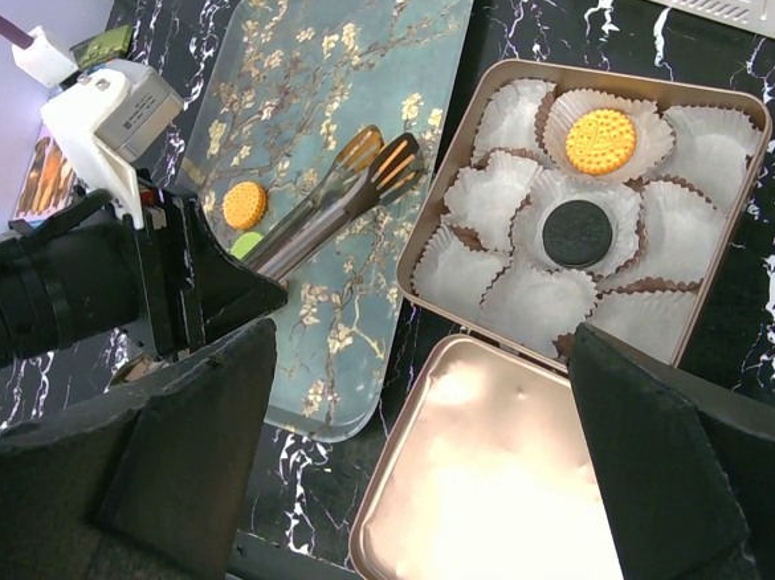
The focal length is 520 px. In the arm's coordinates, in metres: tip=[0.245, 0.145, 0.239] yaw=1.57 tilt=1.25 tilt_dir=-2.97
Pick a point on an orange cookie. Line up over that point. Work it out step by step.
Orange cookie: pixel (600, 139)
Where the gripper would land: (577, 398)
Offset right in the picture: about 0.037 m
Offset up in the picture: about 0.172 m
Picture right, in the arm's axes = (cos(yaw), sin(yaw)) = (cos(1.57), sin(1.57)) = (0.001, 1.000)
Picture up, in the arm's axes = (-sin(yaw), cos(yaw)) = (-1.000, 0.001)
Move = offset right * picture right + offset up * picture up = 0.037 * (0.001, 1.000) + 0.172 * (-1.000, 0.001) = (-0.172, 0.037) m
New position = tip + move = (0.245, 0.145) + (-0.172, 0.037) = (0.073, 0.182) m
Length of the move = sqrt((-0.172)^2 + 0.037^2) = 0.176 m
Lined up already (within 0.02 m)? 0.176 >= 0.02, so no
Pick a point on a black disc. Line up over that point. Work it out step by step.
Black disc: pixel (578, 228)
Where the gripper would land: (577, 398)
Offset right in the picture: about 0.015 m
Offset up in the picture: about 0.110 m
Picture right, in the arm's axes = (cos(yaw), sin(yaw)) = (cos(1.57), sin(1.57)) = (0.001, 1.000)
Picture up, in the arm's axes = (-sin(yaw), cos(yaw)) = (-1.000, 0.001)
Move = offset right * picture right + offset up * picture up = 0.015 * (0.001, 1.000) + 0.110 * (-1.000, 0.001) = (-0.110, 0.015) m
New position = tip + move = (0.245, 0.145) + (-0.110, 0.015) = (0.135, 0.160) m
Length of the move = sqrt((-0.110)^2 + 0.015^2) = 0.111 m
Lined up already (within 0.02 m)? 0.111 >= 0.02, so no
